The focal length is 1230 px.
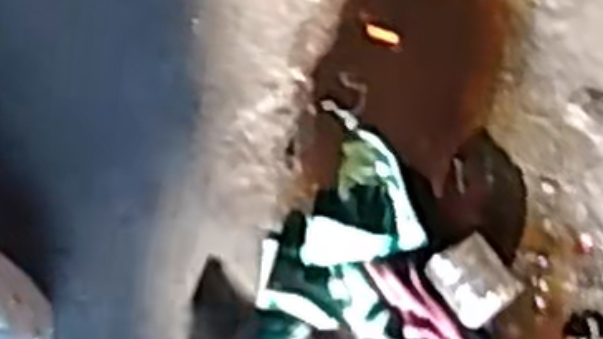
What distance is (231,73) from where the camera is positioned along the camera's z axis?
1207 millimetres

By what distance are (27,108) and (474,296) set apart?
46.4 cm

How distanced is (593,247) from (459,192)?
0.137 m

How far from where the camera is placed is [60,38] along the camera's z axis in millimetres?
1218

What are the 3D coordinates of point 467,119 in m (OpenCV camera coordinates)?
(0.166, -0.049, 1.221)

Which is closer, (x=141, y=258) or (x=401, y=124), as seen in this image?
(x=141, y=258)

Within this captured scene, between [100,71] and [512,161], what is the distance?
41.2cm

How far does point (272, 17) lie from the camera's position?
3.993 ft

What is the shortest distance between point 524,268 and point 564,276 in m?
0.038

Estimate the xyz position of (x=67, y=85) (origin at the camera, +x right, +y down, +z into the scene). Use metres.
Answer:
(-0.228, -0.083, 1.208)

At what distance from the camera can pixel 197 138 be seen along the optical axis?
1.189 meters

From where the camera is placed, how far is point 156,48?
1216mm

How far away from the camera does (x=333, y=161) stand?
3.906 ft

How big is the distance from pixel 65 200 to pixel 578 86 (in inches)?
19.88

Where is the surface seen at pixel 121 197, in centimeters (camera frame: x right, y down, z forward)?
(-16.8, 2.6, 116.8)

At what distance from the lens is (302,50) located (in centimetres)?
121.4

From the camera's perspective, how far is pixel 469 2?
1210 millimetres

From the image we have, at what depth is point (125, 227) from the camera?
1.155 metres

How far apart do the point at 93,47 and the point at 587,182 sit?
1.639 feet
